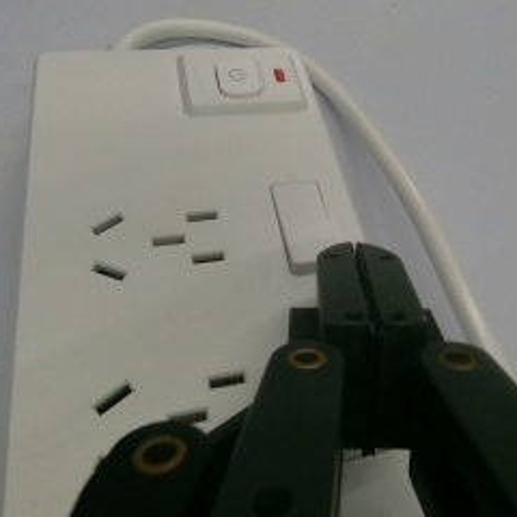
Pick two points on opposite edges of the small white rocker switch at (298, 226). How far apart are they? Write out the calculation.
True size ≈ 1.3 cm
Opposite edges: (282, 231), (328, 219)
Size in the image = √((328 − 282)² + (231 − 219)²) = 48 px
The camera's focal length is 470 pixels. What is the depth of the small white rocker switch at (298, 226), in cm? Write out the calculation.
Distance = focal length × true size ÷ size in the image = 470 × 1.3 ÷ 48 = 12.7 cm
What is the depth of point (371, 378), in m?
0.08
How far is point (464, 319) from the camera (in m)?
0.12
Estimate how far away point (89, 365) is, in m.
0.10
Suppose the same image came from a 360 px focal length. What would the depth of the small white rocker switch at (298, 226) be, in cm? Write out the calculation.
Distance = focal length × true size ÷ size in the image = 360 × 1.3 ÷ 48 = 9.8 cm
